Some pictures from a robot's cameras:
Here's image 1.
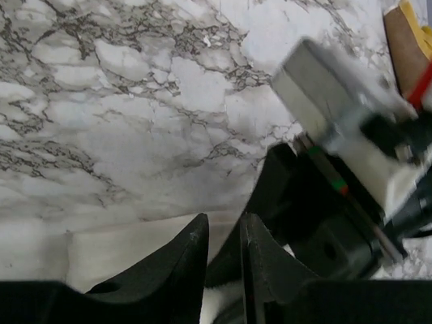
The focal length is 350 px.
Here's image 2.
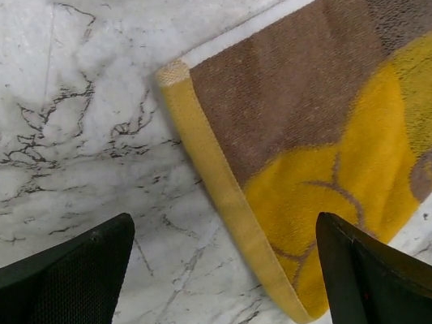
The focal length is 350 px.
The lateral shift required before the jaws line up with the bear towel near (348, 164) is 6.7 cm to the right.
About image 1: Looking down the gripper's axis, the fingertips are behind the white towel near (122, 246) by 2.1 cm.
